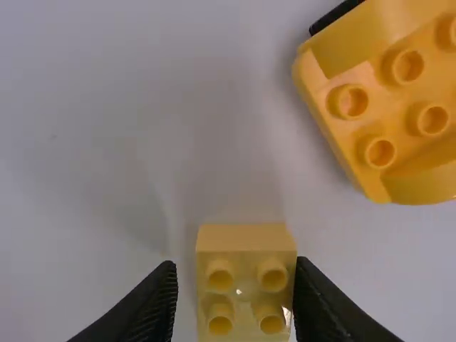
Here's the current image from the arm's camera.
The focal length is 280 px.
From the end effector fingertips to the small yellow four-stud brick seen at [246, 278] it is 1.0 cm.
